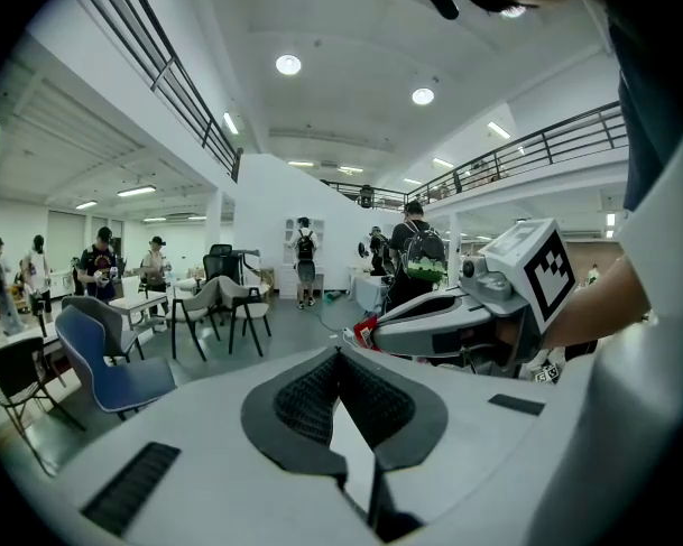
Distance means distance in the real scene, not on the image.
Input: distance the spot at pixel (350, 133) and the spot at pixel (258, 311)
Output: 7.54 m
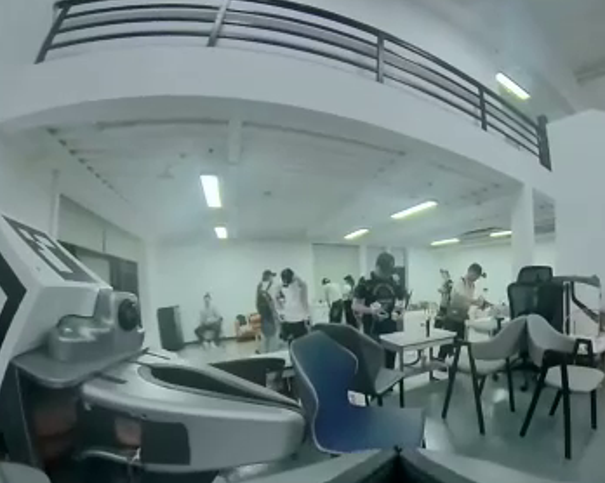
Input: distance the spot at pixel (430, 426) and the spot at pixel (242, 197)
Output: 4.35 m
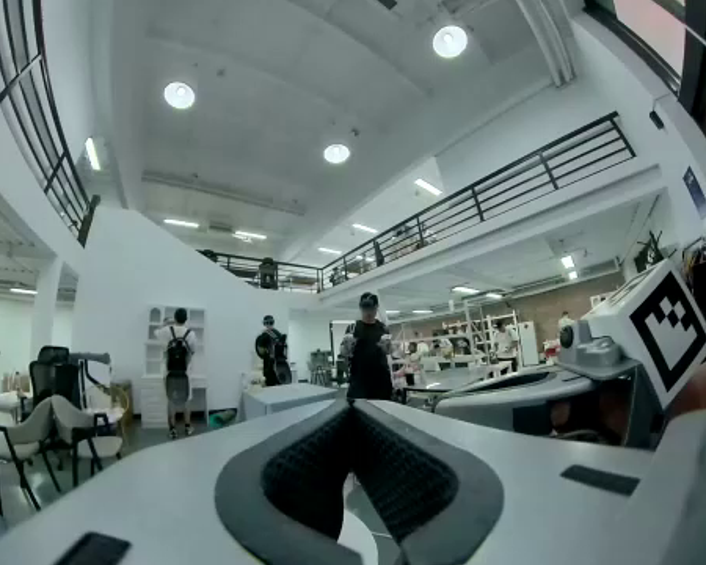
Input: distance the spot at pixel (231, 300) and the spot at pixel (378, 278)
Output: 3.49 m
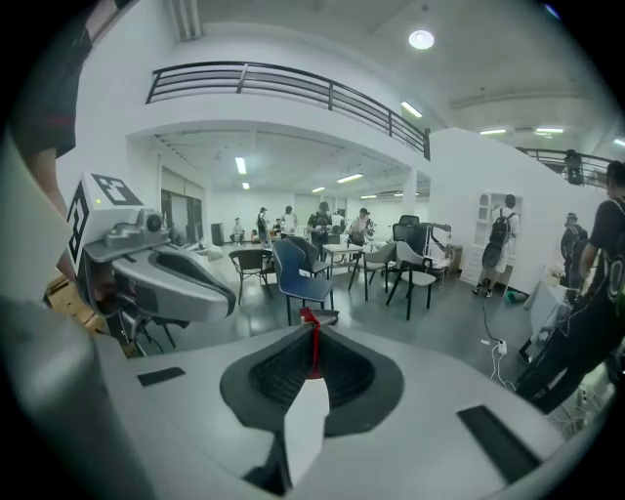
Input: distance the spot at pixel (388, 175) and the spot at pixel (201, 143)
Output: 4.98 m
